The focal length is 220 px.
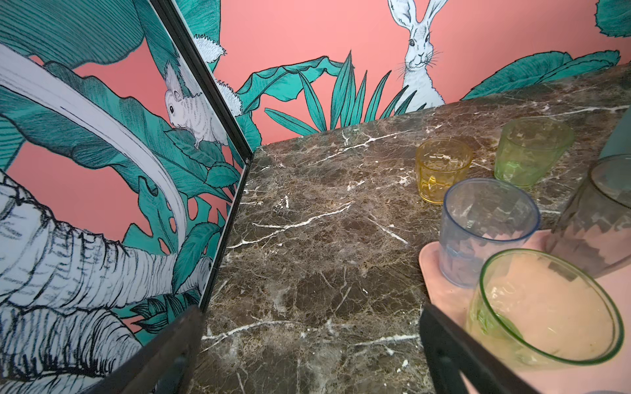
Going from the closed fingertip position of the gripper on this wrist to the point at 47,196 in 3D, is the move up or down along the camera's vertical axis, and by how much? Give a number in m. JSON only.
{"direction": "up", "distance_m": 0.044}

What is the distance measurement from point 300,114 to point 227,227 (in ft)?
1.189

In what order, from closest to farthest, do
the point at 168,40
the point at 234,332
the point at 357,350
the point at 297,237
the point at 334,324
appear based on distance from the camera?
1. the point at 357,350
2. the point at 334,324
3. the point at 234,332
4. the point at 297,237
5. the point at 168,40

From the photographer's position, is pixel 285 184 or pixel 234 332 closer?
pixel 234 332

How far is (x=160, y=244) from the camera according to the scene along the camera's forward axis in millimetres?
398

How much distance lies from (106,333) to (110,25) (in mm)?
448

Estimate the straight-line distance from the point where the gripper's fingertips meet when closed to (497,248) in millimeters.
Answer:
225

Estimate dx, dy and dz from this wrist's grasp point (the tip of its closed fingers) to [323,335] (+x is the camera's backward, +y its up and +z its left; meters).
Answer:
(-0.236, -0.151, -0.023)

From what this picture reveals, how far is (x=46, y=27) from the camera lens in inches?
11.18

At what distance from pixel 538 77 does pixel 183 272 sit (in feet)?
3.110

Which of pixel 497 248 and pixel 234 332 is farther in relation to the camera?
pixel 234 332

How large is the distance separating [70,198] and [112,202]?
0.164 feet

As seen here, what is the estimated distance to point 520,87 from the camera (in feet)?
1.859

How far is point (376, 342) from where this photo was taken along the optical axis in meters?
0.307

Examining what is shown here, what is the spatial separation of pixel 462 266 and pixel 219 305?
392 millimetres

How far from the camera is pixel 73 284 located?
27.4 cm

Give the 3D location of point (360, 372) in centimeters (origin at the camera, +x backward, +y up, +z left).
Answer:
(-29.2, -22.4, -6.9)

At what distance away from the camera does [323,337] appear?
0.328 m

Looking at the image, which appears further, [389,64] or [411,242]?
[389,64]

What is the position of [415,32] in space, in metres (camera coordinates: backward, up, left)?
(-0.516, 0.344, -0.249)

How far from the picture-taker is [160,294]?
15.25 inches

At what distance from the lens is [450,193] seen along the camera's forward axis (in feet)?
0.860

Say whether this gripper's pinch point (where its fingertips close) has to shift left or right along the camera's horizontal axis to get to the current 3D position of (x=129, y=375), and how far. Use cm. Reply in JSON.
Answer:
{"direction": "left", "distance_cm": 4.9}

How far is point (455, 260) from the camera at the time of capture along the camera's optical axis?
27.6 centimetres

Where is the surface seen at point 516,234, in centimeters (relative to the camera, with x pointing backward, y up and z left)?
(-23.2, -4.4, -21.8)

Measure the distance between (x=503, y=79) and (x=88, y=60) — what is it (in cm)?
87.3

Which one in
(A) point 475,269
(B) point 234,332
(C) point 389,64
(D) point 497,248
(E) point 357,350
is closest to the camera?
(D) point 497,248
